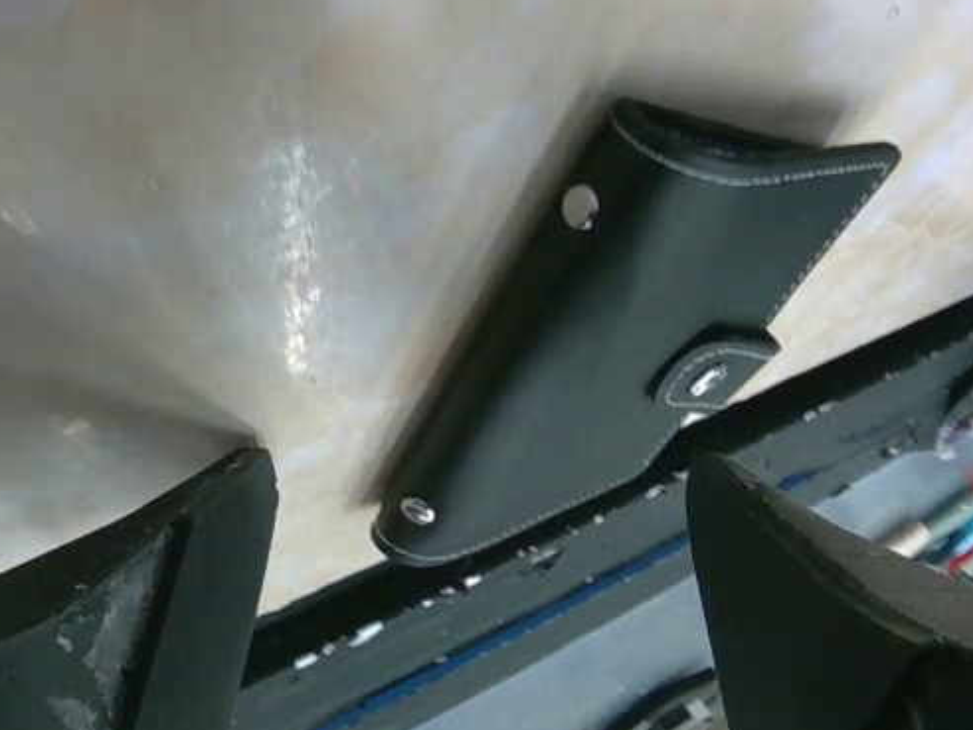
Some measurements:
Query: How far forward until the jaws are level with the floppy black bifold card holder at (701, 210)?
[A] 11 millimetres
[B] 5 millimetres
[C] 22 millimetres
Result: [C]
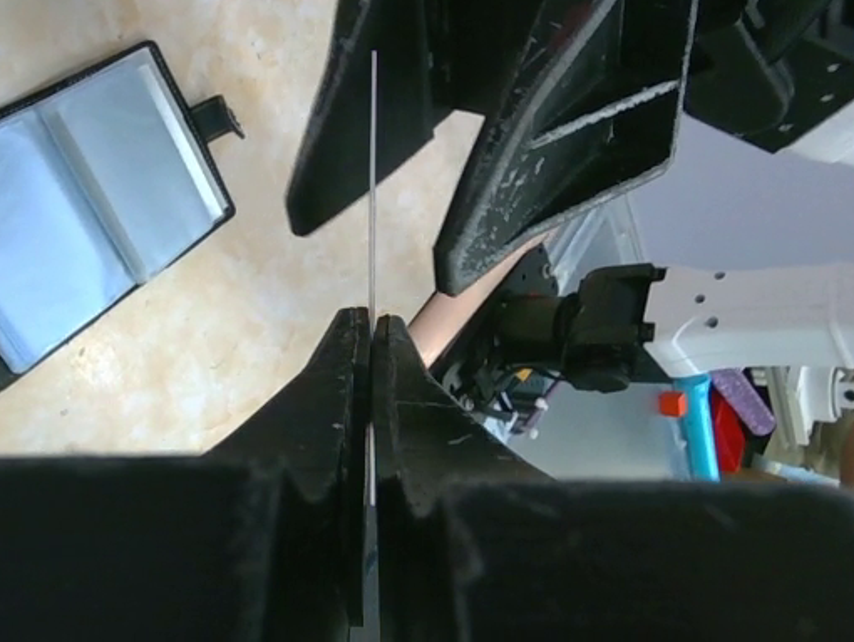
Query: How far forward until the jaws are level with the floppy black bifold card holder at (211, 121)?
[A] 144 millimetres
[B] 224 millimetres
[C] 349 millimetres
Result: [B]
